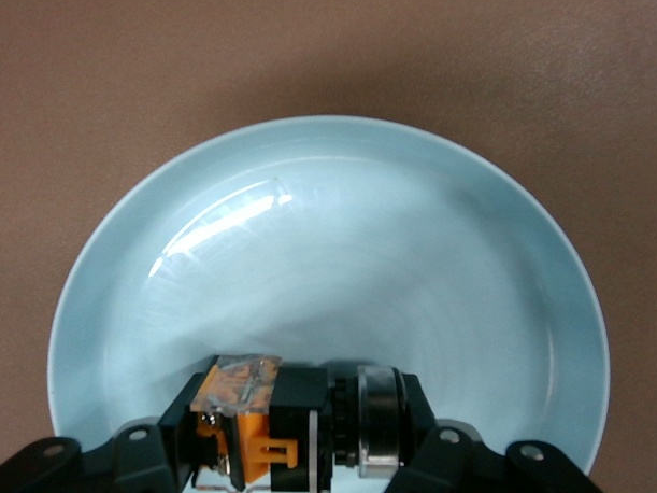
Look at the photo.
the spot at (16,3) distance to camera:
0.132 meters.
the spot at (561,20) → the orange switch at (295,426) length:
0.149 meters.
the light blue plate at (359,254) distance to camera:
0.138 meters.
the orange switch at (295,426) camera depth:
0.116 meters.
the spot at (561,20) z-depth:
0.132 meters.
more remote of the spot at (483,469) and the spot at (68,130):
The spot at (68,130).
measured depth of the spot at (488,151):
0.140 meters.
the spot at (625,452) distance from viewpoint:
0.161 meters.
